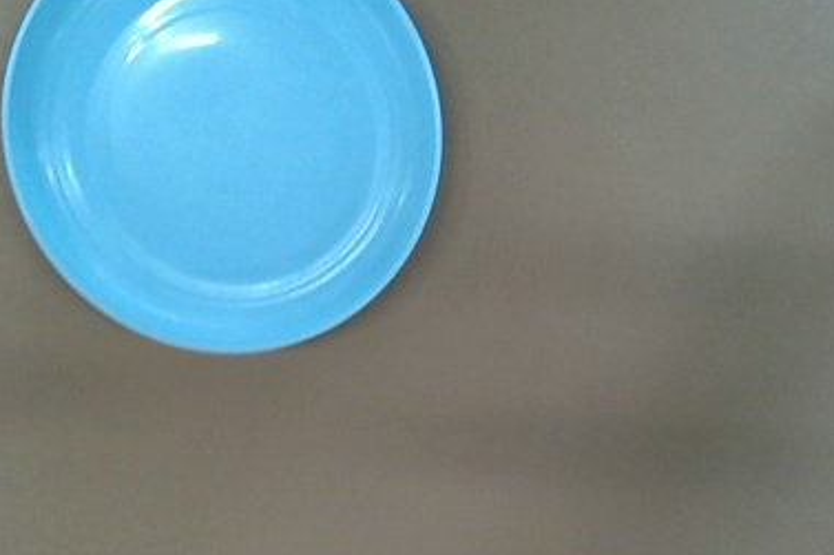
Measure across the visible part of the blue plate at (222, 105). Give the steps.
Physical span ≈ 20.1 cm
Edge pixels: (3, 127), (441, 127)
Span in the image = 441 − 3 = 438 px
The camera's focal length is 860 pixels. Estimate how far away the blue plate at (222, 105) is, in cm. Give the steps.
Depth = focal length × physical span ÷ span in the image = 860 × 20.1 ÷ 438 = 39.5 cm
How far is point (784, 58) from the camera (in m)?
0.396
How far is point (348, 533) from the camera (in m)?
0.474
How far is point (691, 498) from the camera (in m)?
0.465
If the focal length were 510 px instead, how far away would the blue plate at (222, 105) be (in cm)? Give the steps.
Depth = focal length × physical span ÷ span in the image = 510 × 20.1 ÷ 438 = 23.4 cm
